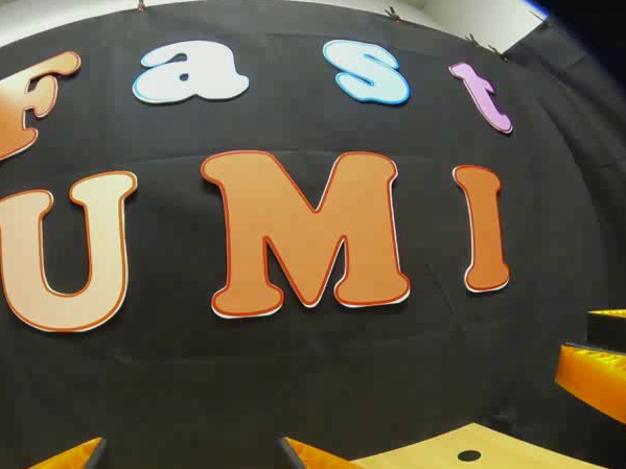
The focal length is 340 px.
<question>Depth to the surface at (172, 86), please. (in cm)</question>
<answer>approximately 65.6 centimeters</answer>
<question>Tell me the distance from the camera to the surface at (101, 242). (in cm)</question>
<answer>approximately 54.7 centimeters</answer>
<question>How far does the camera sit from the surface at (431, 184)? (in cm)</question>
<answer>approximately 80.4 centimeters</answer>
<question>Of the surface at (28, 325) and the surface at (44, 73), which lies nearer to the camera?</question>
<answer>the surface at (28, 325)</answer>
